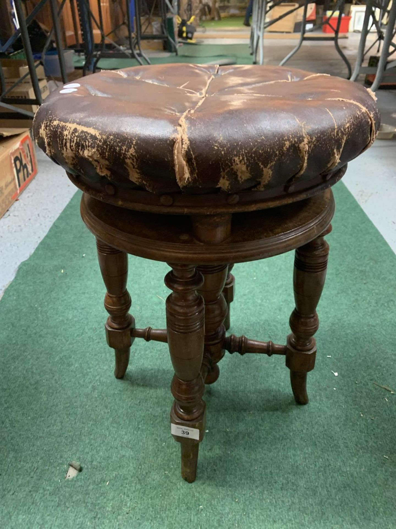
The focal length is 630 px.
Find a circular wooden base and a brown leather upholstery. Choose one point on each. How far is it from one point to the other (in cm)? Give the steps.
Circular wooden base: at (190, 250), depth ≈ 73.6 cm
Brown leather upholstery: at (205, 127), depth ≈ 65.9 cm
Offset across the image ≈ 12.6 cm
Depth offset = 73.6 - 65.9 = 7.7 cm
Distance = sqrt(offset across the image^2 + depth offset^2) = sqrt(12.6^2 + 7.7^2) = 14.8 cm
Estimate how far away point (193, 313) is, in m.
0.786
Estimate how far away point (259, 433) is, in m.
1.021
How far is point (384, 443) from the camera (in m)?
0.996
